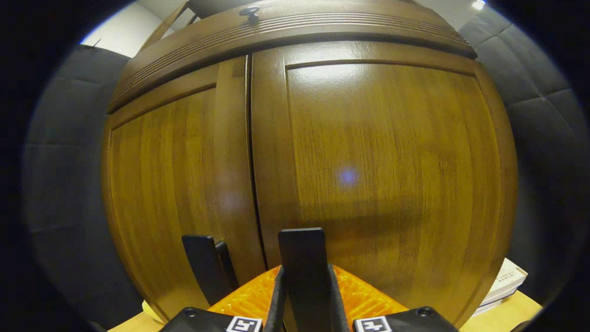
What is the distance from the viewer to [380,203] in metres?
0.135

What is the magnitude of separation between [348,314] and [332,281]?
3.7cm

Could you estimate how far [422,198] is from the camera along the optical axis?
0.129 m

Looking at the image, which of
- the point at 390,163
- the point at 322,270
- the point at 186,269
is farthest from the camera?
the point at 186,269

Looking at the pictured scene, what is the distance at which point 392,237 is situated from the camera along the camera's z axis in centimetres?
13.1

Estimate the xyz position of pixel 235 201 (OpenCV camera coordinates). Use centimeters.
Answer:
(-4.8, 3.2, 14.9)

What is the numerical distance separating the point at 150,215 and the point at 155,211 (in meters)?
0.013

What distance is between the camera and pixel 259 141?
0.149m

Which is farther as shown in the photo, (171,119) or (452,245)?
(171,119)

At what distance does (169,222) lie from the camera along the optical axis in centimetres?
16.1

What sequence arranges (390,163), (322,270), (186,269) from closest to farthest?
(322,270), (390,163), (186,269)

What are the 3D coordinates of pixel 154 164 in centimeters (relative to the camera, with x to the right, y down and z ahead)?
(-14.9, -0.7, 16.6)

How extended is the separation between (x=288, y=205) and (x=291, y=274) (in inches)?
2.33

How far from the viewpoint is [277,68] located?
0.151m

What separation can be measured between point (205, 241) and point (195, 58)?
8.25 inches

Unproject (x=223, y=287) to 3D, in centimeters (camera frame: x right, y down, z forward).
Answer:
(-5.9, 10.6, 11.7)

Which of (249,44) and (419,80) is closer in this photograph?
(419,80)

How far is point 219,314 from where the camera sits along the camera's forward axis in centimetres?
5.8

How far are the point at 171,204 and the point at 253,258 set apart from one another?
101 mm

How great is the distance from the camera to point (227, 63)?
160 millimetres

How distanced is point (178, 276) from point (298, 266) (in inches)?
6.21

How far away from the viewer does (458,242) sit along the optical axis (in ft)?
0.390

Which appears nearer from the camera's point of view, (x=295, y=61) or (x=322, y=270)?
(x=322, y=270)
